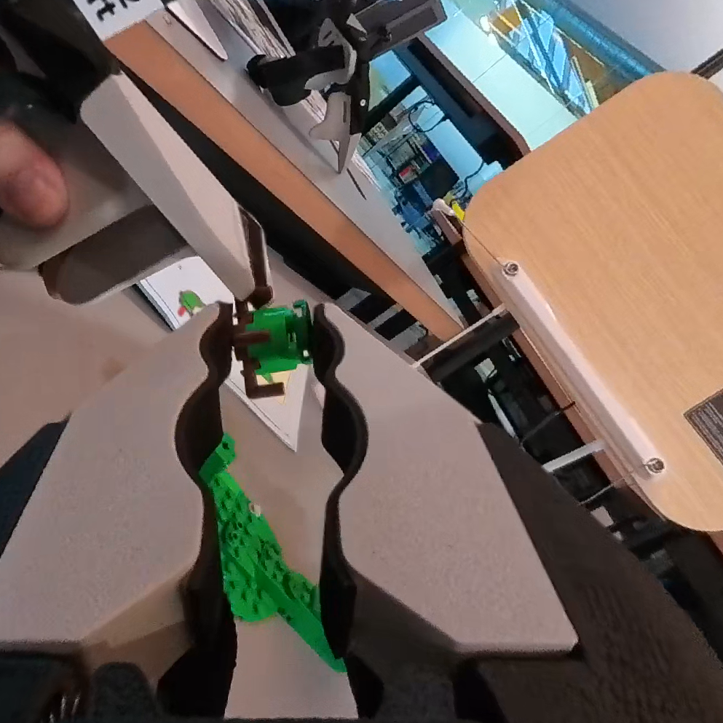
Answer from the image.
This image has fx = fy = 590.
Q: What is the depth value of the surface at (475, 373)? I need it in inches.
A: 105 in
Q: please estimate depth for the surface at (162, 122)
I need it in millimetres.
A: 141 mm
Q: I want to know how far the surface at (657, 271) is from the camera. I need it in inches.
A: 21 in
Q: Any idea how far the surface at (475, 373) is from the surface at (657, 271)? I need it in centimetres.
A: 216 cm
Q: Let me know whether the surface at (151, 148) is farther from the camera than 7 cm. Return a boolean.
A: True
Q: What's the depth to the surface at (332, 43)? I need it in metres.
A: 0.63 m
